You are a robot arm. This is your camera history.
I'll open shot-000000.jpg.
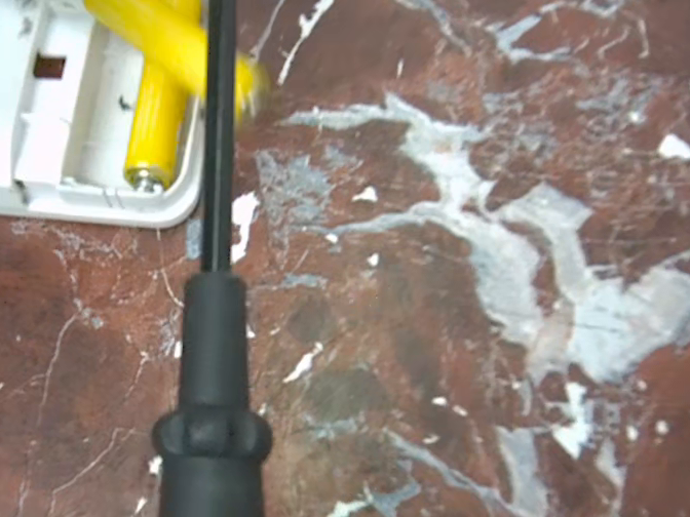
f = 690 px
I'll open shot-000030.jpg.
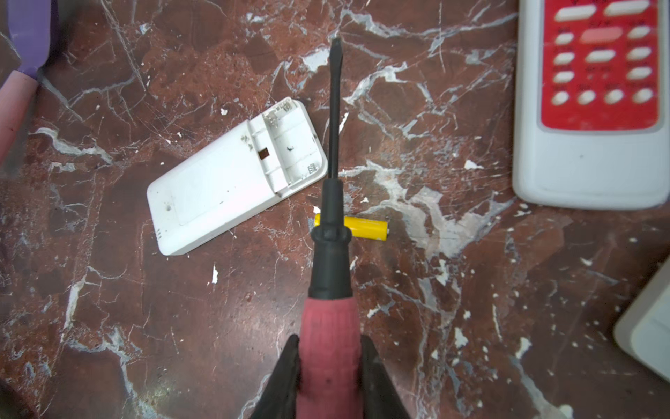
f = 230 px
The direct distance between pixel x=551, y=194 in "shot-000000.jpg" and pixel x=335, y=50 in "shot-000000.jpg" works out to 5.6 cm.
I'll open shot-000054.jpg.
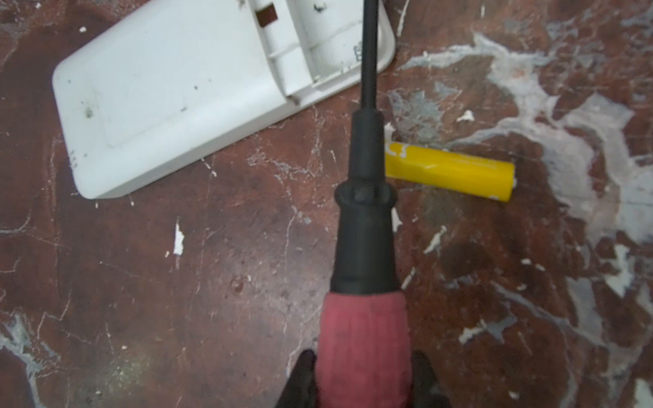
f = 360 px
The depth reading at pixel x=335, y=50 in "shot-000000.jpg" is 16.8 cm.
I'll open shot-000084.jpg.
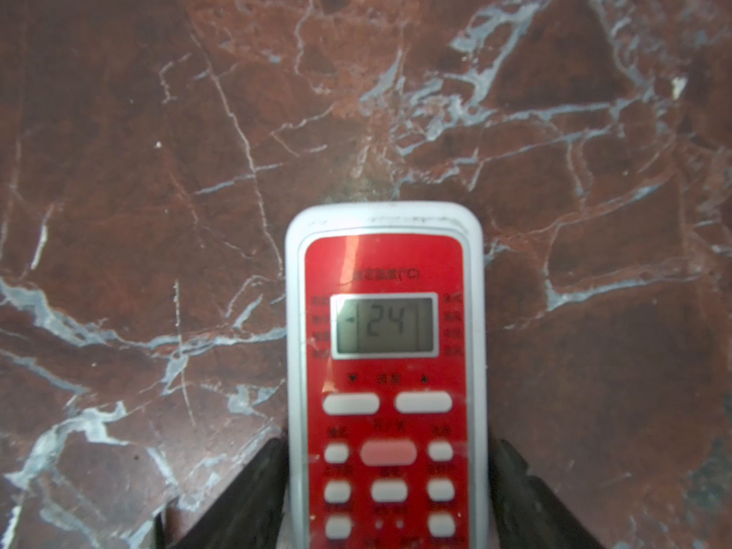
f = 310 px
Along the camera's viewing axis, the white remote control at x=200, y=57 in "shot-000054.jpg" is 11.8 cm out.
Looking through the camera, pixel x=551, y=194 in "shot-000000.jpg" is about 15.5 cm away.
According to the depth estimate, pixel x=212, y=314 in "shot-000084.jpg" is 10.1 cm from the camera.
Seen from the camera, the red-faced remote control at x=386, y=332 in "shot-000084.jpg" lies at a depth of 8.1 cm.
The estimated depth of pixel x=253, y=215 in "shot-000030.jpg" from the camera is 16.0 cm.
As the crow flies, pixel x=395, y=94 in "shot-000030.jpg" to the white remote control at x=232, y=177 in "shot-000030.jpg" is 11.3 cm.
